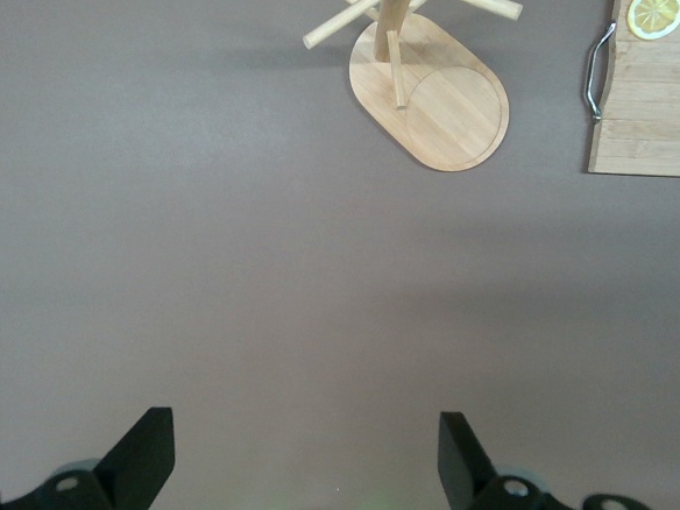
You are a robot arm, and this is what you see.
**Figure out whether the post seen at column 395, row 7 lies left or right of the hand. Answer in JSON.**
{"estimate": "right"}

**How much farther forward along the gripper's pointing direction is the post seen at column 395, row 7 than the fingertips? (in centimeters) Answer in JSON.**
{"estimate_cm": 22.7}

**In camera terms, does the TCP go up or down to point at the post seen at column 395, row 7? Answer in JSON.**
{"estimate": "up"}

